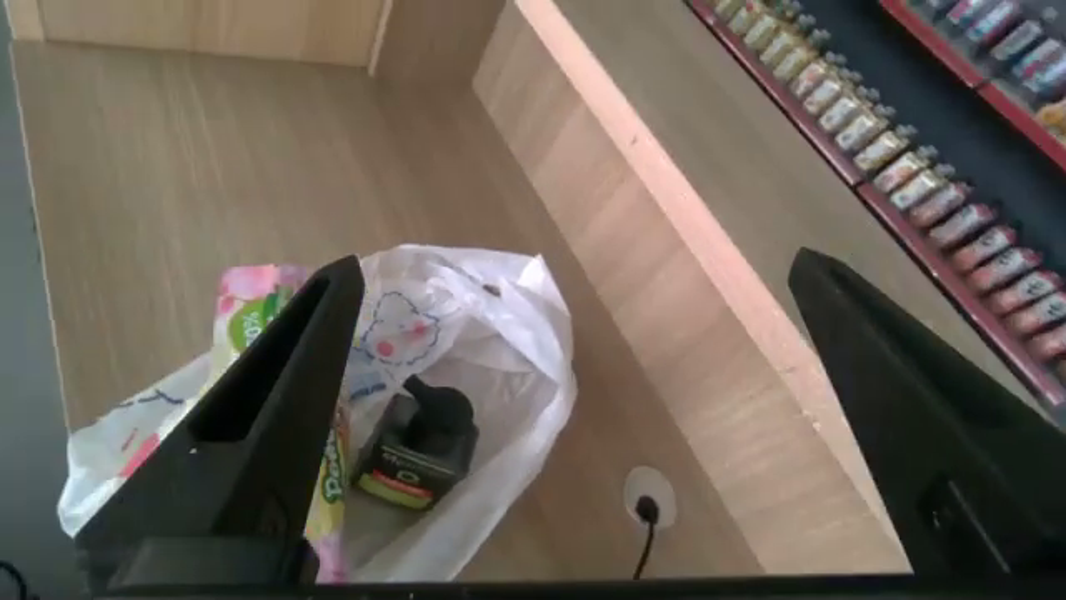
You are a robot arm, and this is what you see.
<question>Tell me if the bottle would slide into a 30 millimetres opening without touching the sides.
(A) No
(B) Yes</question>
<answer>A</answer>
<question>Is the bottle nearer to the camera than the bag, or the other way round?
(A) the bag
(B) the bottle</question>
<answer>B</answer>
